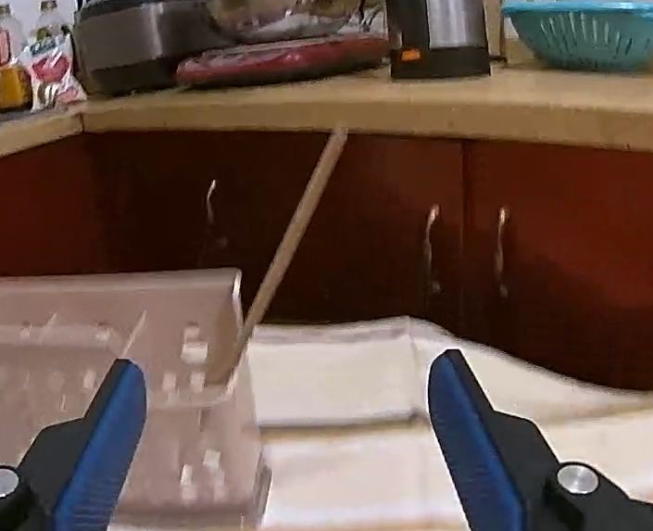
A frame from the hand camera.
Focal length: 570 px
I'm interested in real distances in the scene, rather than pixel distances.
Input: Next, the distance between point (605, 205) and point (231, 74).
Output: 60.4 cm.
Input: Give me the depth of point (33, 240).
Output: 91.3 cm.
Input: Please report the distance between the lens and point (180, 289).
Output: 31.3 cm.
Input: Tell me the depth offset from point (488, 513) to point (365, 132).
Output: 56.2 cm.
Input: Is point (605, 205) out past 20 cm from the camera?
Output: Yes.
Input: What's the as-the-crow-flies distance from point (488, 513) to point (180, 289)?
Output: 25.6 cm.
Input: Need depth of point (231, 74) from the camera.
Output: 86.4 cm.
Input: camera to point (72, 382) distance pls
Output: 27.2 cm.
